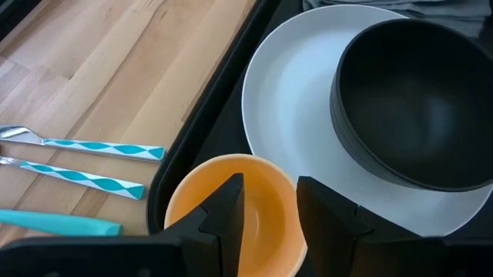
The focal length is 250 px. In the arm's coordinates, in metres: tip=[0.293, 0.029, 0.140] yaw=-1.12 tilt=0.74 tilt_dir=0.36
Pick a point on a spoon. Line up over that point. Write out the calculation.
Spoon: pixel (14, 133)
Where the gripper would land: (248, 214)
Offset right in the image ~ -0.233 m
Offset up in the image ~ 0.075 m
Image right, in the arm's axes = (cos(yaw), sin(yaw)) = (cos(-1.12), sin(-1.12)) = (0.436, -0.900)
Image up, in the arm's axes = (-sin(yaw), cos(yaw)) = (0.900, 0.436)
Move = offset right * image right + offset up * image up = -0.233 * (0.436, -0.900) + 0.075 * (0.900, 0.436) = (-0.034, 0.242) m
Goal = tip + move = (0.293, 0.029) + (-0.034, 0.242) = (0.259, 0.271) m
Length of the move = sqrt((-0.034)**2 + 0.242**2) = 0.244 m
Lined up already (within 0.02 m)? 0.244 >= 0.02, so no
